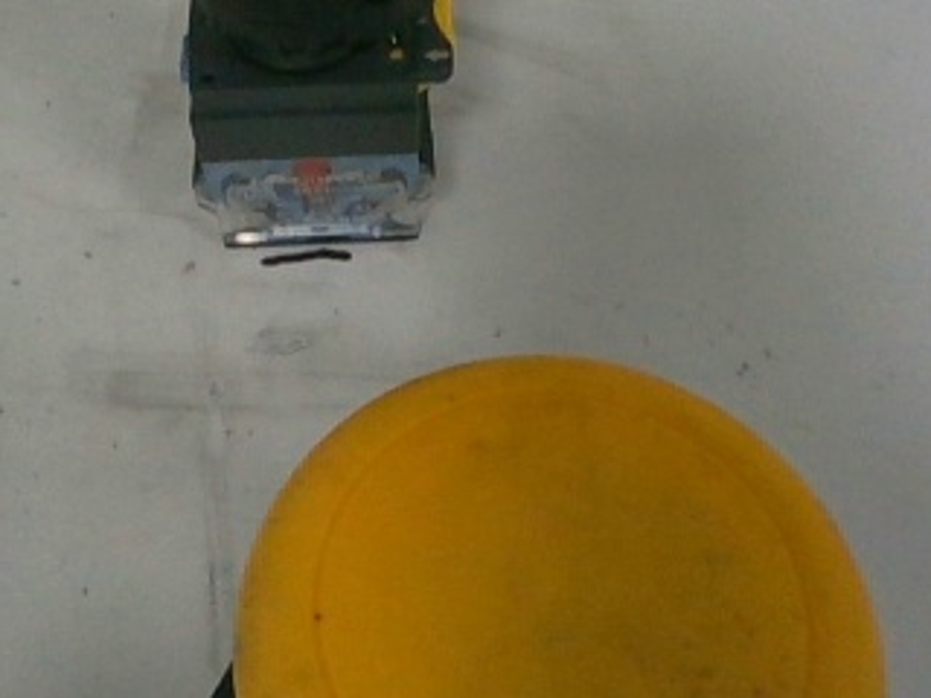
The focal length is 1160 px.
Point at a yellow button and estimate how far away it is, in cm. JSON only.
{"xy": [557, 673], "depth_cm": 6.4}
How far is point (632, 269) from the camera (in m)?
0.185
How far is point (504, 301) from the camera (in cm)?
18.3
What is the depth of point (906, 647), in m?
0.157
